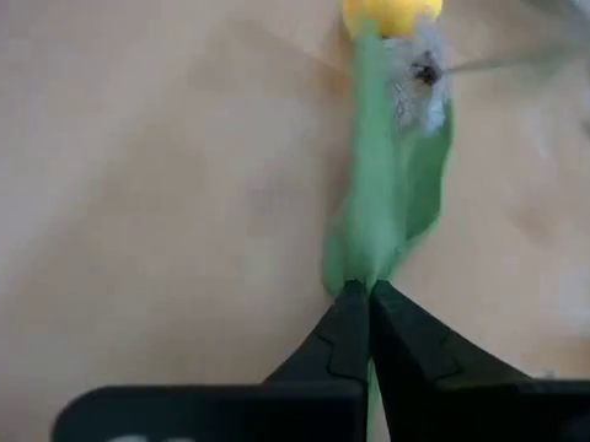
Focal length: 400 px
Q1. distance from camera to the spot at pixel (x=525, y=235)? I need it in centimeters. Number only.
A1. 12.5

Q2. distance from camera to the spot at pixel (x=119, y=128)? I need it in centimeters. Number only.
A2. 10.5

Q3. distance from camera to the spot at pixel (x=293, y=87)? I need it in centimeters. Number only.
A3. 12.0

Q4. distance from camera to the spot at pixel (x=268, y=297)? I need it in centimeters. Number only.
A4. 9.9

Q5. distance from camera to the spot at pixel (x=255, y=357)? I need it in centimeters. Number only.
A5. 9.5

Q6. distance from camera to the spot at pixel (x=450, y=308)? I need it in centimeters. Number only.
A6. 11.1

